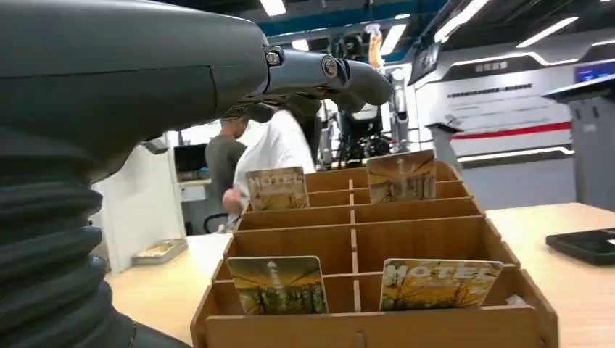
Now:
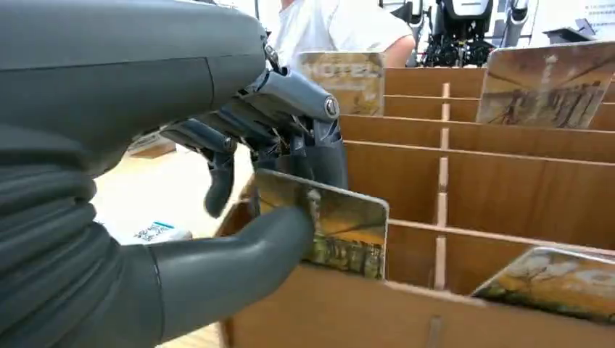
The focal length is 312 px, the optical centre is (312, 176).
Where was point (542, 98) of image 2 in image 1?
[404, 184]
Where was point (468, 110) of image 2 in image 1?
[365, 196]
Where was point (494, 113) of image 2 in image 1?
[380, 196]
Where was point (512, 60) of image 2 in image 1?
[380, 163]
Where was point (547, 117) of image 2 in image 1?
[411, 194]
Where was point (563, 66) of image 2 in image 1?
[408, 164]
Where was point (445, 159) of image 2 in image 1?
[354, 230]
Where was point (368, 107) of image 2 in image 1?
[299, 203]
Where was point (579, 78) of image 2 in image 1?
[419, 170]
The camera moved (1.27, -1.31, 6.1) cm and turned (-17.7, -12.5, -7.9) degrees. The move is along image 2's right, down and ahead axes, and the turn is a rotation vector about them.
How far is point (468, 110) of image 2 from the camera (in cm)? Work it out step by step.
Same point in image 1: (365, 196)
Lens distortion: small
Without the rotation = (365, 196) rotated by (17.7, 12.5, 7.9) degrees = (445, 109)
Parallax in x = 445 - 468 = -23 px
Pixels from centre = 445 - 312 = 133 px
Depth = (focal length · move right - pixels from centre · move ahead) / parallax = (312 · 1.27 - 133 · 6.1) / (-23) = (396.24 - 811.3) / (-23) = -415.06 / (-23) = 18.0 cm
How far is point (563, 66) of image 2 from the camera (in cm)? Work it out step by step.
Same point in image 1: (408, 164)
Lens distortion: small
Without the rotation = (408, 164) rotated by (17.7, 12.5, 7.9) degrees = (506, 78)
Parallax in x = 506 - 563 = -57 px
Pixels from centre = 506 - 312 = 194 px
Depth = (focal length · move right - pixels from centre · move ahead) / parallax = (312 · 1.27 - 194 · 6.1) / (-57) = (396.24 - 1183.4) / (-57) = -787.16 / (-57) = 13.8 cm
